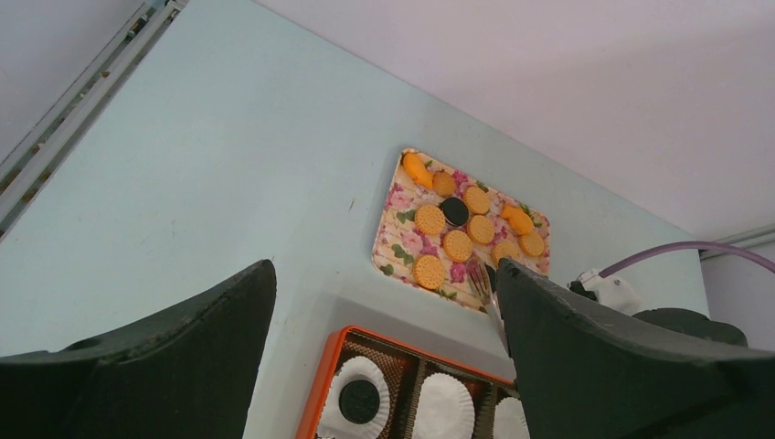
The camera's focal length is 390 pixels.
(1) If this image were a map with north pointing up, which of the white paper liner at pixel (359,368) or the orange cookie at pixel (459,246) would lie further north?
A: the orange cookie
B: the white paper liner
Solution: A: the orange cookie
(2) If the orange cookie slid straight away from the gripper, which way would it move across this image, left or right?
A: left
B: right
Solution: B: right
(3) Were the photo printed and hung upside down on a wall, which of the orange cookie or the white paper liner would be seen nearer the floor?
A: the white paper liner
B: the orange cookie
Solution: B: the orange cookie
